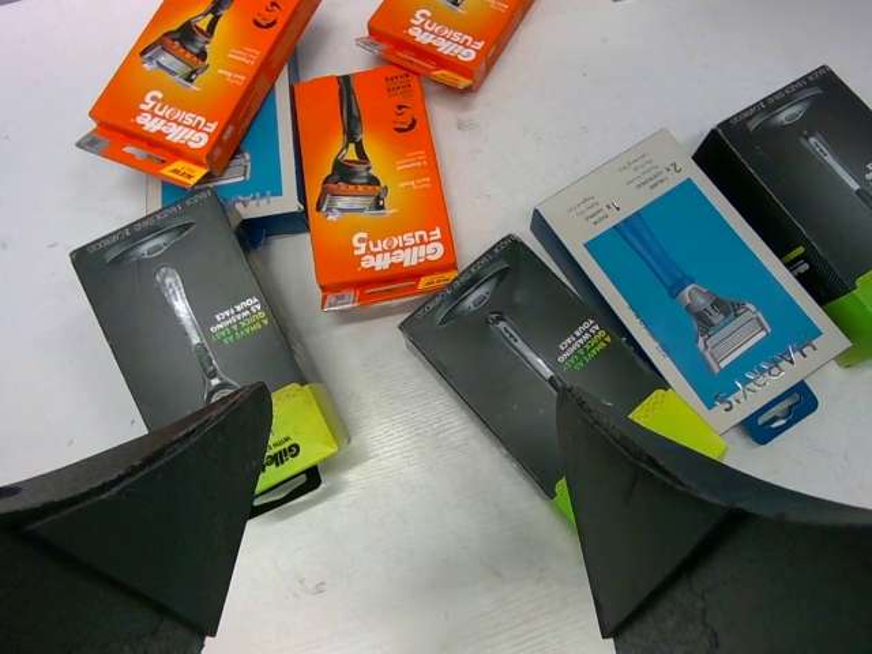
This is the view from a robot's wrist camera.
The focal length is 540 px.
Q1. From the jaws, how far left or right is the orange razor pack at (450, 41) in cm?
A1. right by 1.3 cm

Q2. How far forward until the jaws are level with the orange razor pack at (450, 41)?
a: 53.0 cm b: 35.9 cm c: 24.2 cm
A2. b

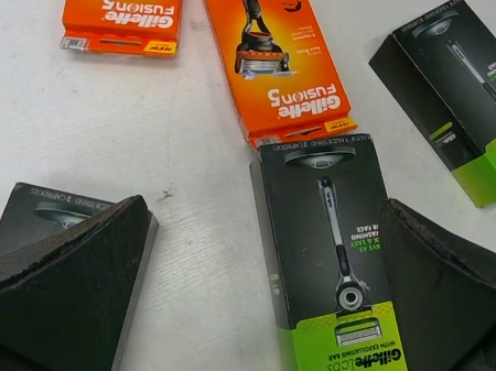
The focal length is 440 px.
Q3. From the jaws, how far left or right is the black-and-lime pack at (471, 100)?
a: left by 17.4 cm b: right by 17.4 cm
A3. b

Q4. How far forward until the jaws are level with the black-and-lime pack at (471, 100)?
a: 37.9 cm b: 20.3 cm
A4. b

